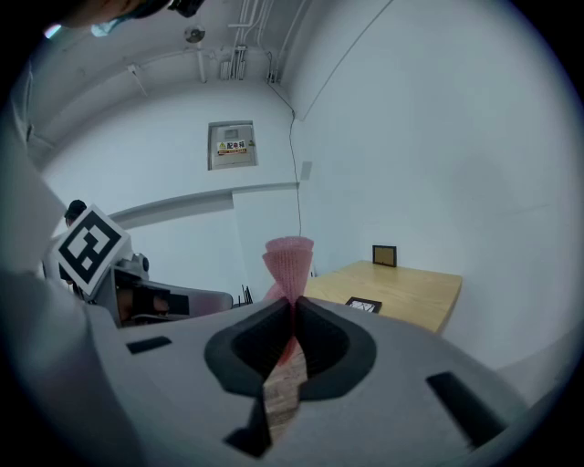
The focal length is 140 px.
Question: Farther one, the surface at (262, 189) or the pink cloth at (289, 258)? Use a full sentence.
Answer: Between the surface at (262, 189) and the pink cloth at (289, 258), the greater distance from the camera belongs to the surface at (262, 189).

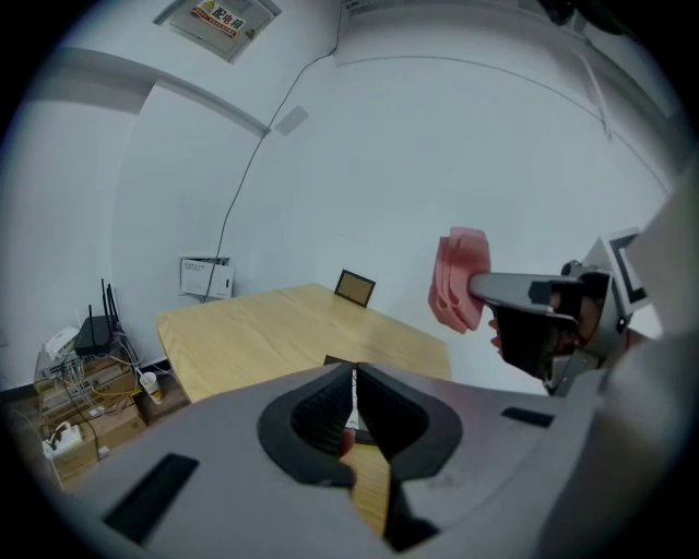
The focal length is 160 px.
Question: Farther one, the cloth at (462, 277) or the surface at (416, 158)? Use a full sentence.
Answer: Between the cloth at (462, 277) and the surface at (416, 158), the greater distance from the camera belongs to the surface at (416, 158).

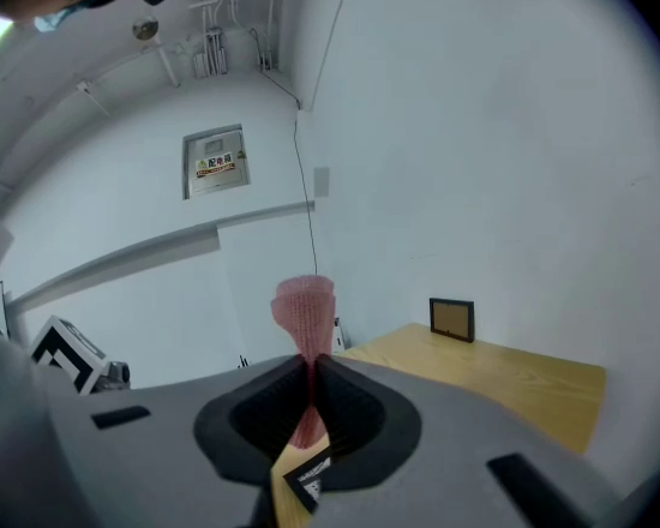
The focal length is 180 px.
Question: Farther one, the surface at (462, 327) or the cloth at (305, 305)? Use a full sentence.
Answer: Between the surface at (462, 327) and the cloth at (305, 305), the greater distance from the camera belongs to the surface at (462, 327).

